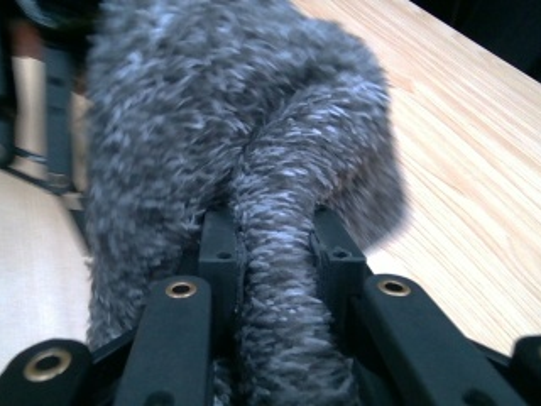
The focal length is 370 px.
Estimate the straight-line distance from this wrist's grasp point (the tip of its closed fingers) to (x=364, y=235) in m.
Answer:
0.031

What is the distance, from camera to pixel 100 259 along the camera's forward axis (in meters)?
0.092

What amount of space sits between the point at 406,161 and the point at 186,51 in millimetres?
272

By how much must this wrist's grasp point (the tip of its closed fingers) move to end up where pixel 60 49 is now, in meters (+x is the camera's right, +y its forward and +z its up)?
(-0.073, 0.011, 0.061)

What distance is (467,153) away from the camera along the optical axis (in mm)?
348

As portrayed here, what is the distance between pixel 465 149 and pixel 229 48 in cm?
32.1

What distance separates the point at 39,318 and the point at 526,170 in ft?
1.296

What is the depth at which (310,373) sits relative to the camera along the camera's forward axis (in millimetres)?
75

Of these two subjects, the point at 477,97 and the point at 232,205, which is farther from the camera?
the point at 477,97

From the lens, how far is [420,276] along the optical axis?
248 millimetres

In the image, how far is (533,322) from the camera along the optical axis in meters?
0.243

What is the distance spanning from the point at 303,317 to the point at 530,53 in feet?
4.560

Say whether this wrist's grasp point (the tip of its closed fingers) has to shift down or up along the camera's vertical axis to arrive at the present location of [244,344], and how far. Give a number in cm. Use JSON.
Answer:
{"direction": "down", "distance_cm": 2.4}

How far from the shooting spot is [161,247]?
0.298ft

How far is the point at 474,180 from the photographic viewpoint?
1.064ft

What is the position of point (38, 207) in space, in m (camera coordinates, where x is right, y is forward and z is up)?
(-0.150, 0.223, -0.003)

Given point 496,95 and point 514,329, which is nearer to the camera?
point 514,329

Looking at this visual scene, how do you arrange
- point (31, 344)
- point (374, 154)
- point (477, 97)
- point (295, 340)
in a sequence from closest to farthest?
point (295, 340) < point (374, 154) < point (31, 344) < point (477, 97)

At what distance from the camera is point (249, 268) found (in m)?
0.086

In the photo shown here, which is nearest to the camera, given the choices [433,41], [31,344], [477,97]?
[31,344]

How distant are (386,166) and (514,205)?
0.257m

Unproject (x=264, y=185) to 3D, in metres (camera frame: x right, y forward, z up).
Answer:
(-0.002, 0.093, 0.004)

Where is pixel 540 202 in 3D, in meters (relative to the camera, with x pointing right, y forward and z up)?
(0.220, 0.321, 0.001)

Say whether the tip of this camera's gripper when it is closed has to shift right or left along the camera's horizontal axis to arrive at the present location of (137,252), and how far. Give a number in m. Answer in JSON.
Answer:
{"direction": "left", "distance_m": 0.032}

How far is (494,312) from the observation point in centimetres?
24.2

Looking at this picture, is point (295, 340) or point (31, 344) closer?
point (295, 340)
